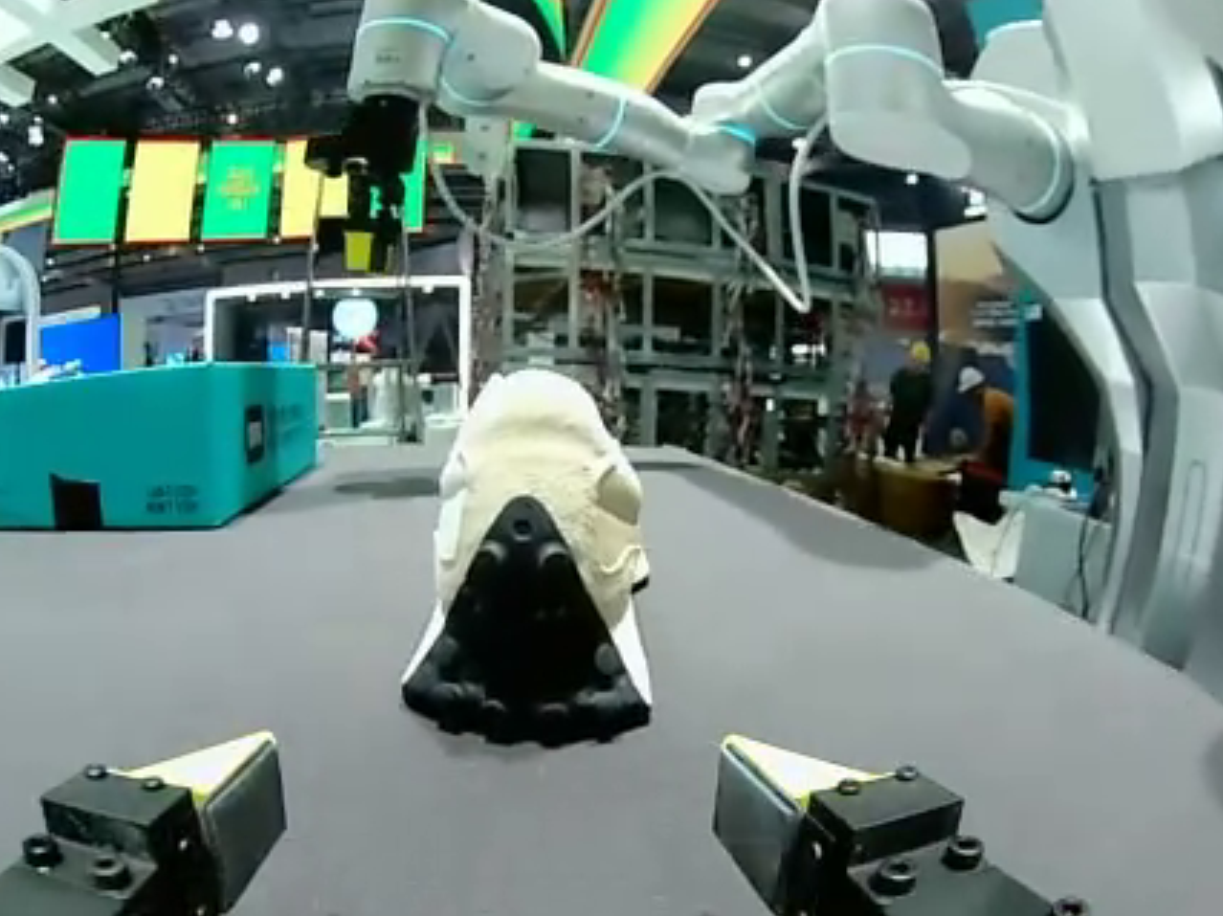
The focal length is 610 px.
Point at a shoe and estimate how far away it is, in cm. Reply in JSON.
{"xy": [532, 647], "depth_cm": 19.2}
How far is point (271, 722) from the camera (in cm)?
20.2
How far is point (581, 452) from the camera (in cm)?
19.5
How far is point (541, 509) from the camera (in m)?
0.186
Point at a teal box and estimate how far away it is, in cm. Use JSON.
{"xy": [136, 446], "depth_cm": 43.8}
